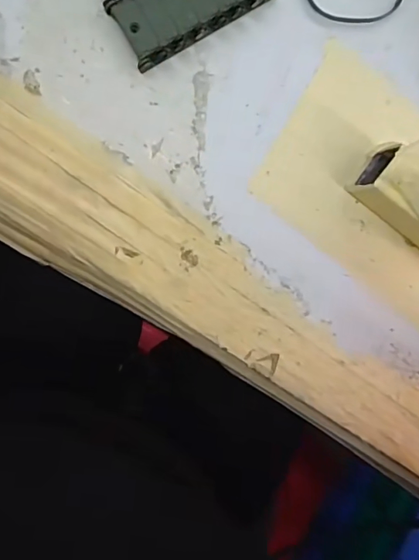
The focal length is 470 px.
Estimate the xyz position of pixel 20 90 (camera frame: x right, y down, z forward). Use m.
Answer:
(-0.106, -0.106, 0.251)

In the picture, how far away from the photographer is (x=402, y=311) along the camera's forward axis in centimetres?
32.2

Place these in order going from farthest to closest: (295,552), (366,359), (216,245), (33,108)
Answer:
(295,552) → (366,359) → (216,245) → (33,108)

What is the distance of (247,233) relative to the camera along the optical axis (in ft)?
0.954

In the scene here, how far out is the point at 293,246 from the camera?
0.980ft

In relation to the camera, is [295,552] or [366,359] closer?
[366,359]

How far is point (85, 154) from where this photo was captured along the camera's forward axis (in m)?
0.260

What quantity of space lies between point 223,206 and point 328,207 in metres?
0.067

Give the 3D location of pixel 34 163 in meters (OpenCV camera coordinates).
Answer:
(-0.096, -0.064, 0.249)

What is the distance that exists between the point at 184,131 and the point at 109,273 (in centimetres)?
9.4

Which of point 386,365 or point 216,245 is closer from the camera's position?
point 216,245

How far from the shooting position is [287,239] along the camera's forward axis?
297 millimetres

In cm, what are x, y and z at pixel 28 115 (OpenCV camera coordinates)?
(-10.0, -9.2, 25.0)

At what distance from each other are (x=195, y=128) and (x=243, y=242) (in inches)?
2.91

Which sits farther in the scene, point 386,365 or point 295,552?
point 295,552

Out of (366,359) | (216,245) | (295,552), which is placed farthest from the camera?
(295,552)

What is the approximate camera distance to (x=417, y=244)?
0.312 meters

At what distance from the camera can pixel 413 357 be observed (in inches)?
12.85

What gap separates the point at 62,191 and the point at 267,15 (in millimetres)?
161

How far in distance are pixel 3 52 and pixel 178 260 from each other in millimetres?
154

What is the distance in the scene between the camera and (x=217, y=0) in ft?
0.850

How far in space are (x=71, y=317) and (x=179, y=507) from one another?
20.1cm

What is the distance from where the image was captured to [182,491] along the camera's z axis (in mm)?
446
